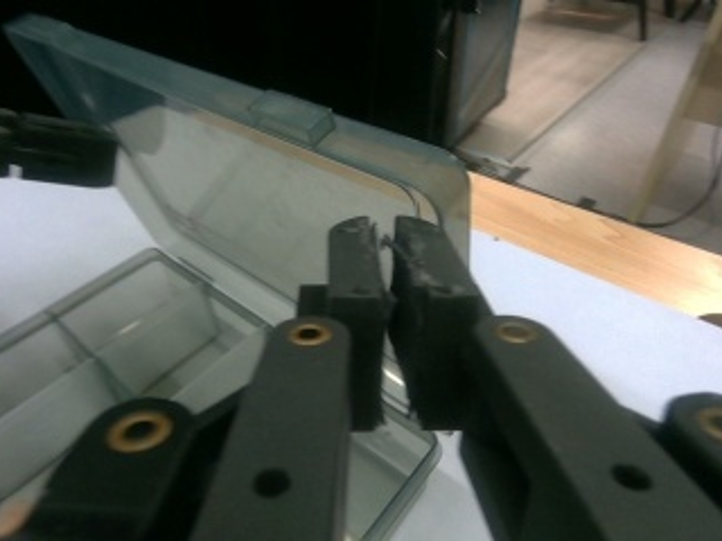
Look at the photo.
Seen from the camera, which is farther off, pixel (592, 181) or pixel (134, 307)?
Pixel (592, 181).

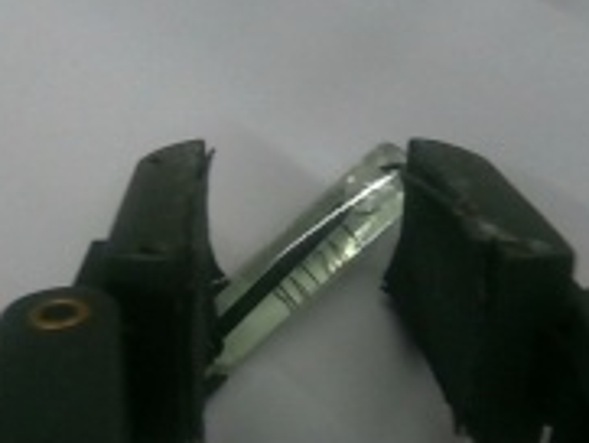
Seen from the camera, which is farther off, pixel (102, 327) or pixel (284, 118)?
Pixel (284, 118).

